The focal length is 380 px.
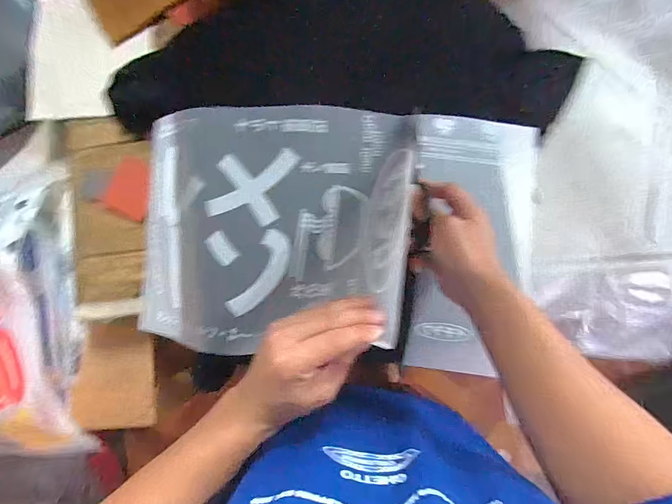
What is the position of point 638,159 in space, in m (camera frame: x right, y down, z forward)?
(0.451, -0.141, 0.634)

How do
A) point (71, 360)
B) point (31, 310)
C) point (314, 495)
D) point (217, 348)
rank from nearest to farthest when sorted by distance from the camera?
1. point (314, 495)
2. point (217, 348)
3. point (31, 310)
4. point (71, 360)

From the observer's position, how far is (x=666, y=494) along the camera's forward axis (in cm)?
28.2

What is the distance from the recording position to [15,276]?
0.56m

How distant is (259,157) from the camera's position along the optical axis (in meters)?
0.48

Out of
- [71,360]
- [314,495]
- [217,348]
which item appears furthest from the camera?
[71,360]

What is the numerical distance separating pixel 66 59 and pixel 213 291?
502 millimetres

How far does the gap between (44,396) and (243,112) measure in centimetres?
59.9

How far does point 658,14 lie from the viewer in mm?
596

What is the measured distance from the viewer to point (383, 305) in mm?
349

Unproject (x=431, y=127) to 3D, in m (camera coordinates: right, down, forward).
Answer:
(0.112, -0.151, 0.479)

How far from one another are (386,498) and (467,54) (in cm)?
61.9

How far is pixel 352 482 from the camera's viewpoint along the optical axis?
11.63 inches

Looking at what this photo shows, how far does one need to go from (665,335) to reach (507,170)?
110.9 cm

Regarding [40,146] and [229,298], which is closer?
[229,298]

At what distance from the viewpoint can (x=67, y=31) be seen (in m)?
0.61

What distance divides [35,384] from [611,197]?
0.97 metres

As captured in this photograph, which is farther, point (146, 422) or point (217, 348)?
point (146, 422)

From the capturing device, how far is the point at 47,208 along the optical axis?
65.4 cm

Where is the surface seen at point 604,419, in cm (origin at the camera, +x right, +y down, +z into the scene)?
(20.1, 12.7, 31.5)

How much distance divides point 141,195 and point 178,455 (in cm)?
45.2

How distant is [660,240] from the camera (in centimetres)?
62.1

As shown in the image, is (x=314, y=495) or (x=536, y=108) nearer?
(x=314, y=495)
